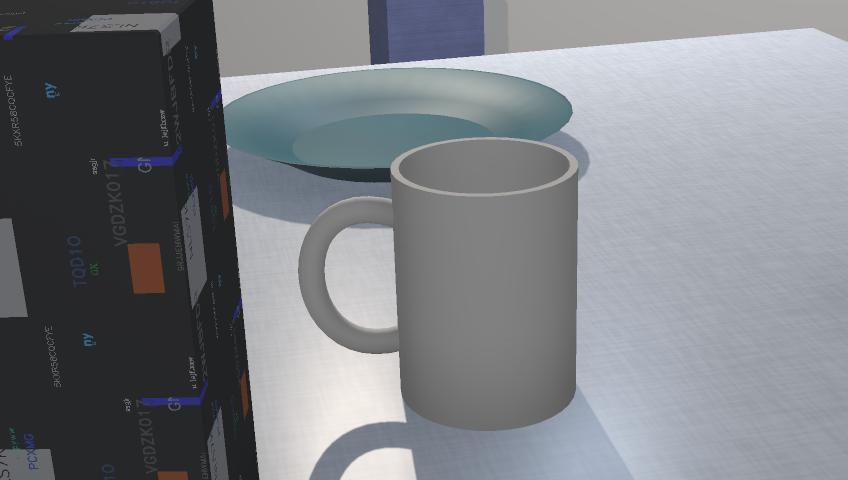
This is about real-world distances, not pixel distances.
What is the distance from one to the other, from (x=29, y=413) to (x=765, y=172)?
0.491 meters

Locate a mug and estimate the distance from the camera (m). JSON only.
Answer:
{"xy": [470, 280], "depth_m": 0.439}

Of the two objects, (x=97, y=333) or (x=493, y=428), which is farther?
(x=493, y=428)

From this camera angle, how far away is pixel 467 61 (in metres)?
0.993

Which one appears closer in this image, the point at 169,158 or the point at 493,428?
the point at 169,158

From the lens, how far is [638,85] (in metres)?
0.907

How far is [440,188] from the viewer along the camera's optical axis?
0.491 metres

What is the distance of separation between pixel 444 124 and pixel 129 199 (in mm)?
510

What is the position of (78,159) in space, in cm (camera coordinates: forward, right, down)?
(31.6, -8.7, -2.0)

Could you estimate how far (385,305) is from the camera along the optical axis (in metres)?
0.567

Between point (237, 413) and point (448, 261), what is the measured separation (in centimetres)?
9.5

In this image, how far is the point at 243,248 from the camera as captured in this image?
0.638 m

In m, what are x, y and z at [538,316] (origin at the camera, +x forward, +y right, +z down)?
(0.449, 0.041, 0.027)

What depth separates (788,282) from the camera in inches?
22.64

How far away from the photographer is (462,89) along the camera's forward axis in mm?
855

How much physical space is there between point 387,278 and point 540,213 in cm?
17.3

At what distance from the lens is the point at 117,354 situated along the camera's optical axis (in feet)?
1.102
